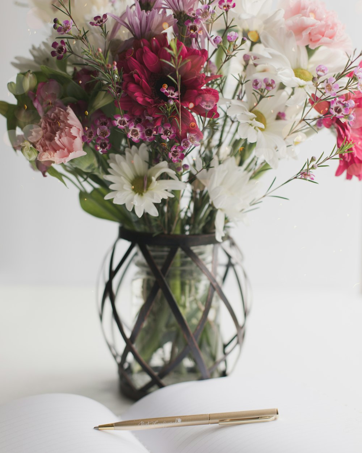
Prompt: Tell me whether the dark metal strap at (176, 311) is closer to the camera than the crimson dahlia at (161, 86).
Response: no

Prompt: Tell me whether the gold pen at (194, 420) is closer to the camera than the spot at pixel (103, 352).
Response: yes

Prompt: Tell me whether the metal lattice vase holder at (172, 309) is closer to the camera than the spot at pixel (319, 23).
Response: no

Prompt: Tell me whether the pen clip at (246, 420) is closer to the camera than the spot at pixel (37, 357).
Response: yes

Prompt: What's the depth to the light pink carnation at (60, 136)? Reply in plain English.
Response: From the viewpoint of this photo, the light pink carnation at (60, 136) is 547 millimetres away.

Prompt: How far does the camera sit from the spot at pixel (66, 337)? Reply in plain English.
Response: The camera is separated from the spot at pixel (66, 337) by 844 millimetres.

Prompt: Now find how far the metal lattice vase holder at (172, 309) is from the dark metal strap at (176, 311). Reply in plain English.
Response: A straight line from the dark metal strap at (176, 311) to the metal lattice vase holder at (172, 309) would be 5 millimetres long.

